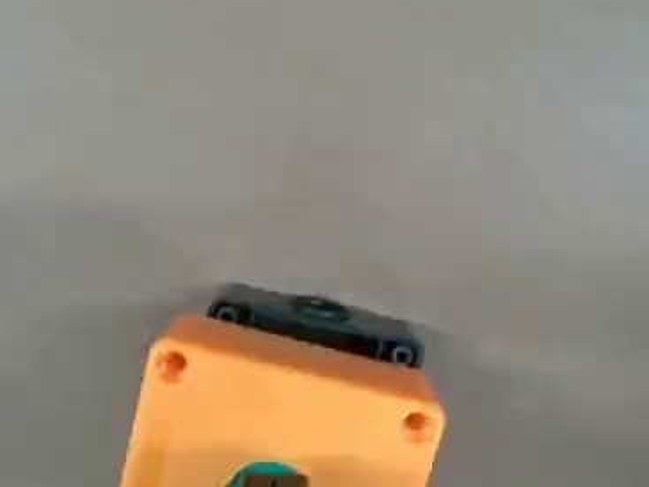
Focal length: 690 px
Operator: When you look at this photo, can you tell me which of the two, the point at (x=196, y=215) or the small orange plastic cube box at (x=182, y=429), is positioned farther away from the camera that took it? Reply in plain English.
Robot: That would be the point at (x=196, y=215).
Operator: Distance from camera to the point at (x=605, y=324): does it exceed 6.6 inches? (Y/N)
Robot: Y.
Operator: Okay, the point at (x=168, y=484) versus the point at (x=445, y=281): which one's closer to the camera? Reply in plain English.
Robot: The point at (x=168, y=484) is closer to the camera.
Operator: the depth at the point at (x=500, y=150)? Round it. Reply in plain English.
Robot: 10 inches or so.
Operator: What distance is there between the point at (x=196, y=215) and the small orange plastic cube box at (x=182, y=429)? Round it. Reply in plain English.
Robot: My estimate is 4 inches.
Operator: What's the z-distance of the point at (x=548, y=448) from the camera? Round it. Reply in plain English.
Robot: Close to 10 inches.
Operator: From this vantage point, how far off is the point at (x=544, y=224)? Round it. Reply in plain English.
Robot: About 10 inches from the camera.
Operator: how far is it the point at (x=548, y=448) to the point at (x=605, y=324)
Round it. Reply in plain English.
Robot: Around 2 inches.
